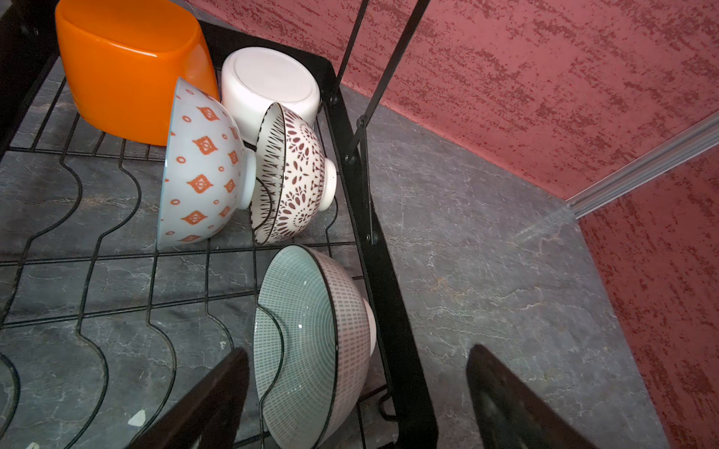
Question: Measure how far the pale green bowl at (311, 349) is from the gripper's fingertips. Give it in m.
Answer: 0.109m

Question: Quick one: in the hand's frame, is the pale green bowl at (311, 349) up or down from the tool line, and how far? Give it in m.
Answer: down: 0.080m

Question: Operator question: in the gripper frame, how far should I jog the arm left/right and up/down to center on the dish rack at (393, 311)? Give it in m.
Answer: right: 0.034m / down: 0.074m

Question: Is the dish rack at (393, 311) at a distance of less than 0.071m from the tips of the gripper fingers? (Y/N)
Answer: N

